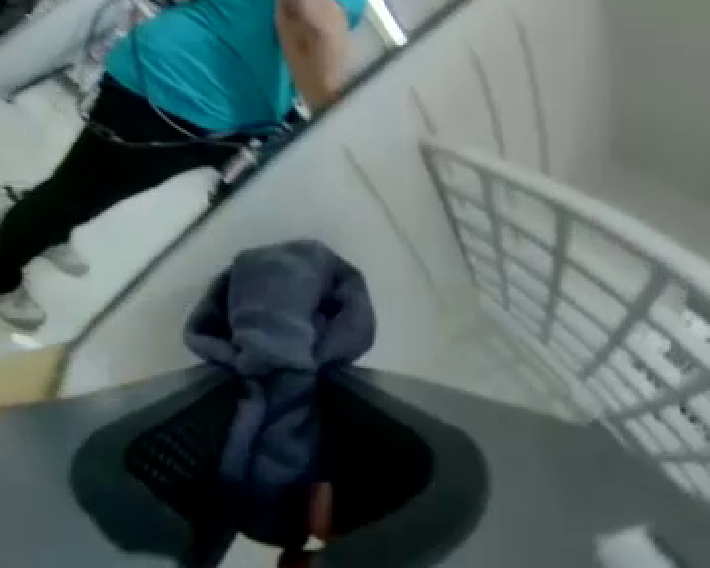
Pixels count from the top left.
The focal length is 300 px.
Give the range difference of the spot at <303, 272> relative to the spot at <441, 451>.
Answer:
Around 35 mm deeper.
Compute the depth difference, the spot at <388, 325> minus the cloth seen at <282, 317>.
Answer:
Close to 108 mm.
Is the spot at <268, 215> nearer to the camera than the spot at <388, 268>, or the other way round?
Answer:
The spot at <268, 215> is nearer.
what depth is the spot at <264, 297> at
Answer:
I'd estimate 96 mm.
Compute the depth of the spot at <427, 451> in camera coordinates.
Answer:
70 mm or so.
